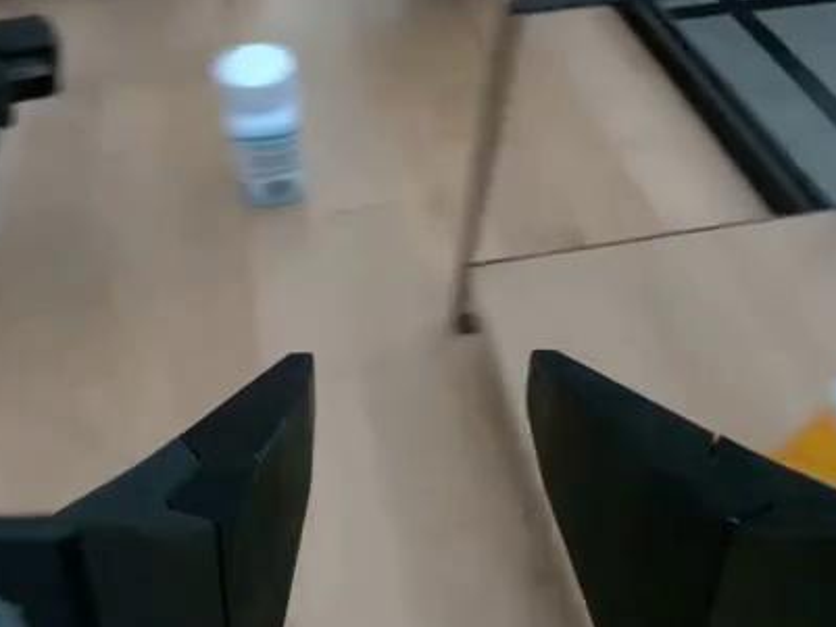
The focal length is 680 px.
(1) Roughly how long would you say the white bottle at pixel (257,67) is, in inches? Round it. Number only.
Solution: 4
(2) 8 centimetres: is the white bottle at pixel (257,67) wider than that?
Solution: no
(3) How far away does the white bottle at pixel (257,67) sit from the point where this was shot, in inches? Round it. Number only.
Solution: 14
